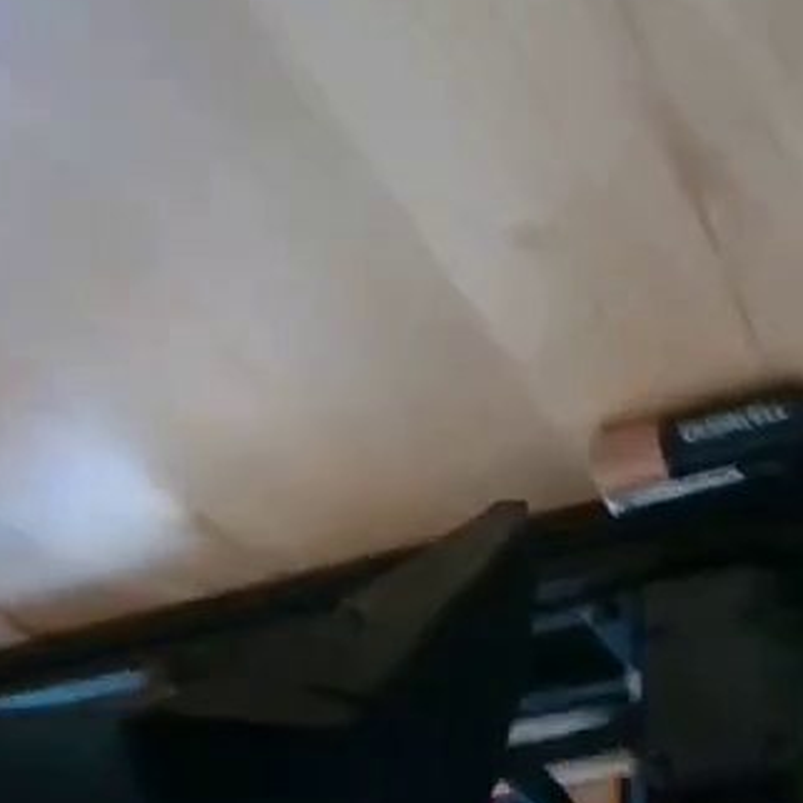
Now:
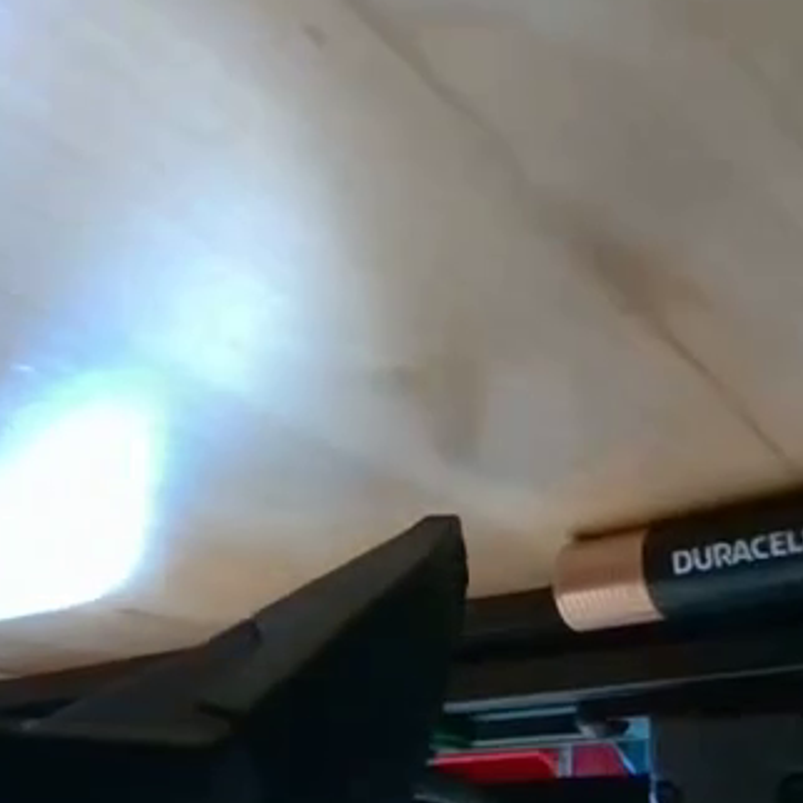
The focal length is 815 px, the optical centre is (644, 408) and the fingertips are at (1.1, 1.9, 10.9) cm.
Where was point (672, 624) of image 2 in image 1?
[678, 505]
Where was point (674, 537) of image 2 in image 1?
[681, 423]
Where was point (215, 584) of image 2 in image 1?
[296, 487]
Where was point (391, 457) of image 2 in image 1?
[504, 323]
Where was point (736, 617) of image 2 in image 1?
[722, 499]
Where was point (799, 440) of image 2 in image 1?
[774, 333]
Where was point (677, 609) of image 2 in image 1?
[682, 493]
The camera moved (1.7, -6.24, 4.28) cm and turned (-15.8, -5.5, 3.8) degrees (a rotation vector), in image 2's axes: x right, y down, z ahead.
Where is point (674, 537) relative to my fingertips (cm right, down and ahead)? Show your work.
In image 1: (681, 423)
Lens distortion: small
Corrected for the turn = (681, 423) rotated by (15.8, 5.5, -3.8) degrees = (756, 187)
Parallax in y = 187 - 537 = -350 px
Pixels from centre = 187 - 408 = -221 px
Depth = (focal length · move down - pixels from centre · move ahead) / parallax = (815 · (-6.24) - (-221) · 4.28) / (-350) = (-5085.6 - (-945.88)) / (-350) = -4139.72 / (-350) = 11.8 cm
Right of the camera = (x - centre x) · depth / focal length = (674 - 644) · 11.8 / 815 = 0.4 cm
Down from the camera = (y - centre y) · depth / focal length = (537 - 408) · 11.8 / 815 = 1.9 cm
Offset = (right, down, depth) - fingertips = (0.4, 1.9, 11.8) - (1.1, 1.9, 10.9) = (-0.7, 0.0, 0.9) cm
Would the fingertips close on that exact spot? maybe
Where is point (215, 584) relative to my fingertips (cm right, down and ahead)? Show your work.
In image 1: (296, 487)
Lens distortion: small
Corrected for the turn = (296, 487) rotated by (15.8, 5.5, -3.8) degrees = (382, 282)
Parallax in y = 282 - 584 = -302 px
Pixels from centre = 282 - 408 = -126 px
Depth = (focal length · move down - pixels from centre · move ahead) / parallax = (815 · (-6.24) - (-126) · 4.28) / (-302) = (-5085.6 - (-539.28)) / (-302) = -4546.32 / (-302) = 15.1 cm
Right of the camera = (x - centre x) · depth / focal length = (215 - 644) · 15.1 / 815 = -7.9 cm
Down from the camera = (y - centre y) · depth / focal length = (584 - 408) · 15.1 / 815 = 3.3 cm
Offset = (right, down, depth) - fingertips = (-7.9, 3.3, 15.1) - (1.1, 1.9, 10.9) = (-9.0, 1.4, 4.2) cm
Would the fingertips close on that exact spot? no
